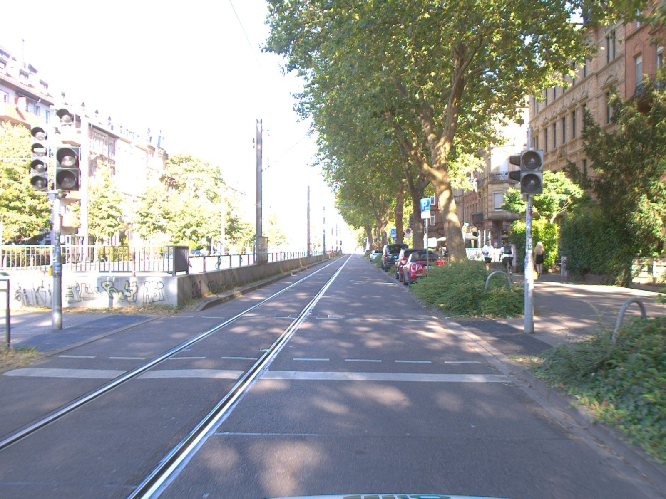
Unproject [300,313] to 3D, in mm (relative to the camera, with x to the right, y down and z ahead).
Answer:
(-742, 1398, 15538)

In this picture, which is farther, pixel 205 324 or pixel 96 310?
pixel 96 310

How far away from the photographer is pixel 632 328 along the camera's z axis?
24.2 feet

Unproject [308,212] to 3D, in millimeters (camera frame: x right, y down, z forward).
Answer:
(-2305, -3269, 62728)

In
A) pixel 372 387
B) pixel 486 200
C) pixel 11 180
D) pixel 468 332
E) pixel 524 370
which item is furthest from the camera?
pixel 486 200

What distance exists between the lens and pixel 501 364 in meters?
8.37

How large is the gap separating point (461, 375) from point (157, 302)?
34.3ft

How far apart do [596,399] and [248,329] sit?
7.12m

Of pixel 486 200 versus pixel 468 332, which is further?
pixel 486 200

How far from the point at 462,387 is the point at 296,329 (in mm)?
5598

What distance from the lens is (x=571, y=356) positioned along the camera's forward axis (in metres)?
6.78

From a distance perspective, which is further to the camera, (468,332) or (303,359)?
(468,332)

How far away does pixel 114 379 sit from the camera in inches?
272

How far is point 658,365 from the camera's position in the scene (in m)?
5.54

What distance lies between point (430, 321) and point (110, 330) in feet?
20.3

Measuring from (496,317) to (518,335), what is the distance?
10.3 ft

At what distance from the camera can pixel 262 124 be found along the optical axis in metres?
30.8

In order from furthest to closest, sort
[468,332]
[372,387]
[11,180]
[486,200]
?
[486,200]
[11,180]
[468,332]
[372,387]

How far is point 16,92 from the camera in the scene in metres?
61.9

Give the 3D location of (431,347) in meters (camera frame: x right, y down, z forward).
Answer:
(1.44, 1.37, 9.81)

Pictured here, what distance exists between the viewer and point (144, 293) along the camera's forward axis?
1622 cm

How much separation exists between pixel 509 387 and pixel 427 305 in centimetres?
1132

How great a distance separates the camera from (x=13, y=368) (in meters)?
7.63
